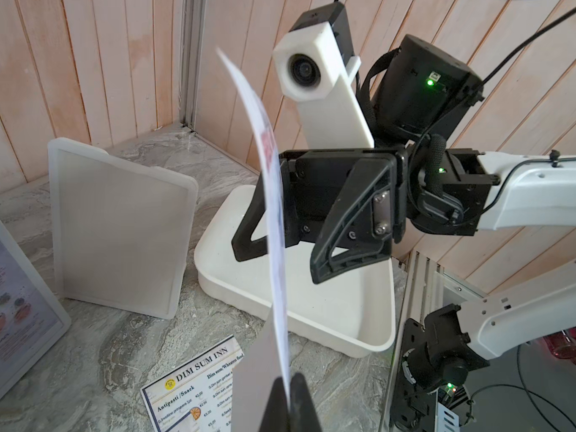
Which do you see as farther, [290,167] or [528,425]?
[528,425]

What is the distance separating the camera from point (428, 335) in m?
0.444

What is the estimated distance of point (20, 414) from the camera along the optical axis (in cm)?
31.3

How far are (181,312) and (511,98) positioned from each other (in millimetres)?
671

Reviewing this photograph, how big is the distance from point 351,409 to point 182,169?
0.557 meters

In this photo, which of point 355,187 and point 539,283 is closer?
point 355,187

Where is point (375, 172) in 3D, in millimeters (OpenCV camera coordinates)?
(52, -24, 170)

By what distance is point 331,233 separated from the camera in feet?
0.535

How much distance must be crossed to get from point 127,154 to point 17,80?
203 millimetres

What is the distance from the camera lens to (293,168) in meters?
0.207

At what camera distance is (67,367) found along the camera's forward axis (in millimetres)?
355

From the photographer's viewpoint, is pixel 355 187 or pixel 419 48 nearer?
pixel 355 187

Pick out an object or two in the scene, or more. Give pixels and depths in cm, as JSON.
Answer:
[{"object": "empty holder", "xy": [119, 229], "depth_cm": 36.1}]

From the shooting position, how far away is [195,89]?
76.2cm

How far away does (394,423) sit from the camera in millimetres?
418

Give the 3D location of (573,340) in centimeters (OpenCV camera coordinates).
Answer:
(62.7, 25.5, 61.1)

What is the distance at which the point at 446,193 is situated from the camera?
0.808 feet

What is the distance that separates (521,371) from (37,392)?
32.22 inches
